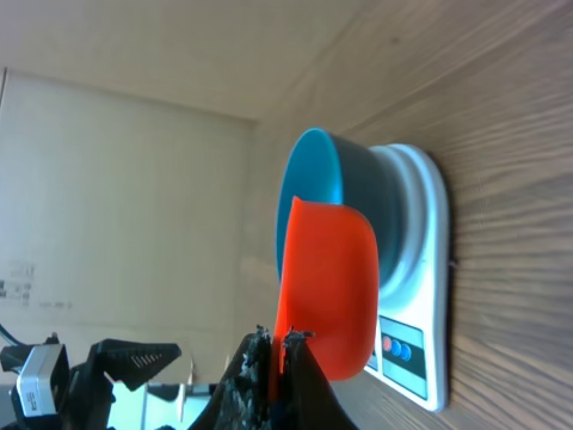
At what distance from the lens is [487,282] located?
27.3 centimetres

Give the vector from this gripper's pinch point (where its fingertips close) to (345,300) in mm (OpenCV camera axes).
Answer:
(18, -9, 22)

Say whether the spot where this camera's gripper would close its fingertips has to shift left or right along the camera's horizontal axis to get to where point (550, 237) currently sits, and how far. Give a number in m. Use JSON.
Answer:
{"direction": "right", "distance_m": 0.160}

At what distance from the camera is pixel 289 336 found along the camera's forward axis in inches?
3.51

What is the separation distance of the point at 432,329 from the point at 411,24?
304 millimetres

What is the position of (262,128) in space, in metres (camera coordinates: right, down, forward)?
(-0.065, -0.228, 1.022)

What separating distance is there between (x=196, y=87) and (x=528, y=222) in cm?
76.6

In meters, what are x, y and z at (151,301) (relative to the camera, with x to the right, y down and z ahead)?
(-0.380, 0.242, 1.084)

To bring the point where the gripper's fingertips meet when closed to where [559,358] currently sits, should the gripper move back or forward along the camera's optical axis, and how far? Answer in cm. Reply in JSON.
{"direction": "forward", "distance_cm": 12.5}

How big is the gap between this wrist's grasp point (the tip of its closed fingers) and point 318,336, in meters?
0.02

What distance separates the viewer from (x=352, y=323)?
117mm

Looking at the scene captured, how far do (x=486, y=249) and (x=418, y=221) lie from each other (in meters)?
0.05

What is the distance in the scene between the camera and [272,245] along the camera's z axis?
0.81 metres

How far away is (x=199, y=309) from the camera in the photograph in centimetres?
112.7

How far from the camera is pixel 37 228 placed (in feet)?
3.16

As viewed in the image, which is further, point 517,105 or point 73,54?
point 73,54

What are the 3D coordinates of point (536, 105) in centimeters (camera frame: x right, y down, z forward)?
(16.2, -7.1, 25.0)

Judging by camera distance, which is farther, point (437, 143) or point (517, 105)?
point (437, 143)

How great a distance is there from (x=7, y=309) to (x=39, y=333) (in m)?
0.10

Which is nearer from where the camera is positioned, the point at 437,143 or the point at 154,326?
the point at 437,143

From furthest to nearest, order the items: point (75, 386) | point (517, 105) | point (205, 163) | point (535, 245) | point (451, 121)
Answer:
point (205, 163) > point (75, 386) > point (451, 121) > point (517, 105) > point (535, 245)

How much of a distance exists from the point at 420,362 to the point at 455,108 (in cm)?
20.9

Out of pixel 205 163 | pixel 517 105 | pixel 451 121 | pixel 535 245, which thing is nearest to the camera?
pixel 535 245

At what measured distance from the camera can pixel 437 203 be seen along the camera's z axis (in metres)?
0.30

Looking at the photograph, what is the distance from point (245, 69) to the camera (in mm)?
747

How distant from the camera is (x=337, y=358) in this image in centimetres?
11.6

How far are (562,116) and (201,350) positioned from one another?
1.09 metres
